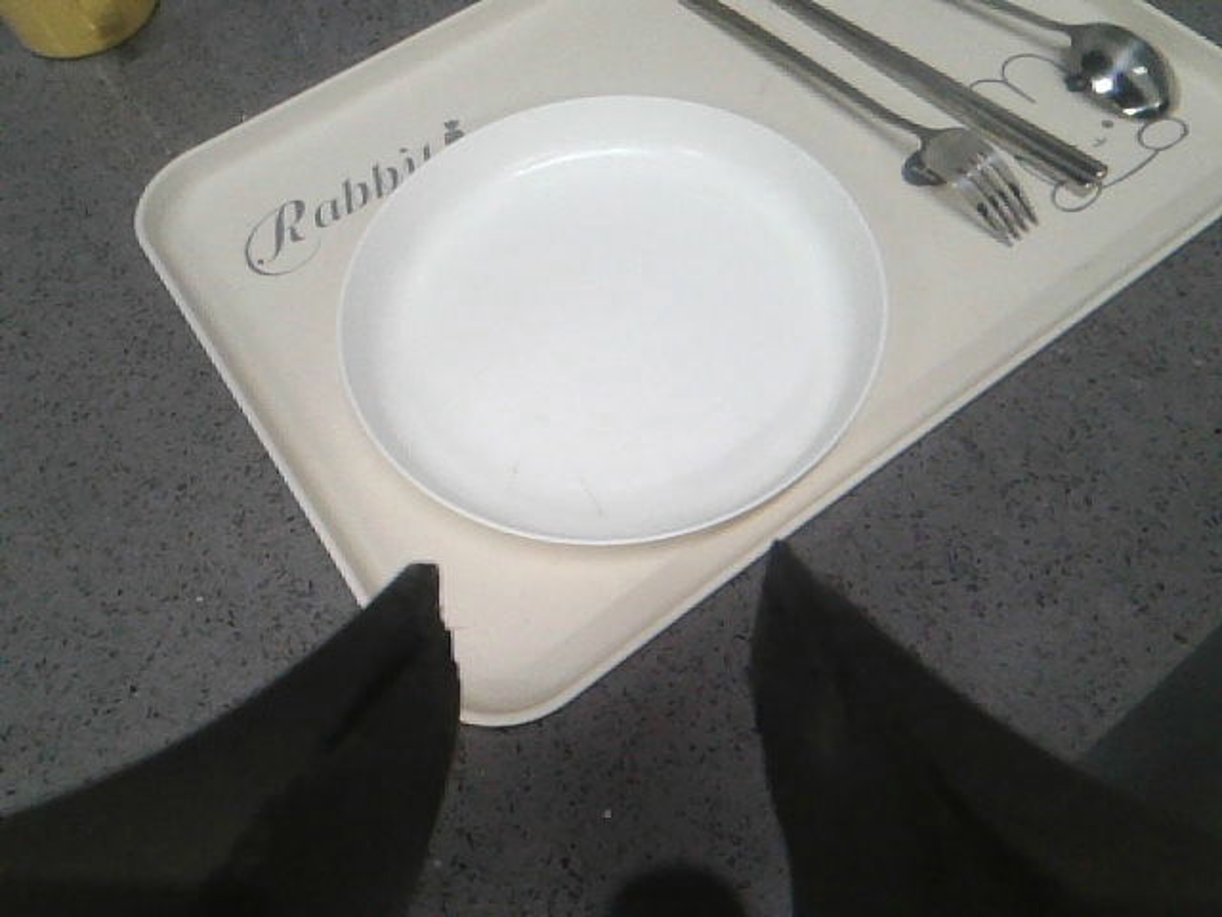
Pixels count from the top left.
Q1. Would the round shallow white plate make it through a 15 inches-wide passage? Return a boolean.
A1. True

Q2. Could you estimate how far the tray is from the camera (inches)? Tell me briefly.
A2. It's about 14.5 inches away.

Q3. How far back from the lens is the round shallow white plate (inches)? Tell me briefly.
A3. That's 13.1 inches.

